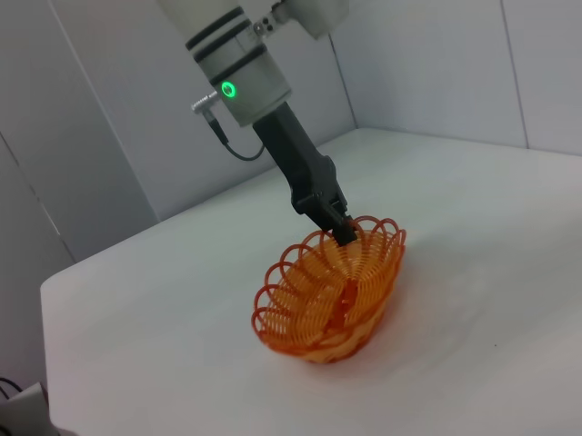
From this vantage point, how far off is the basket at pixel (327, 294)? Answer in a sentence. It's about 504 millimeters away.
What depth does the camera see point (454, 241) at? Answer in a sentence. I'd say 537 millimeters.
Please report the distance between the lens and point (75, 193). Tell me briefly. 1175 millimeters.
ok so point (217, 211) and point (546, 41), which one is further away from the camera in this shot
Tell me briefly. point (217, 211)
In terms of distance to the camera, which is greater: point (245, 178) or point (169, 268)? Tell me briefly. Probably point (245, 178).
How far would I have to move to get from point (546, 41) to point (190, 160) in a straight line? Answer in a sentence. It's about 566 millimeters.
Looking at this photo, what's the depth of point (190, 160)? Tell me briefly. 929 millimeters or so.
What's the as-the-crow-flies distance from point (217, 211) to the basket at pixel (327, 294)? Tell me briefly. Looks like 408 millimeters.
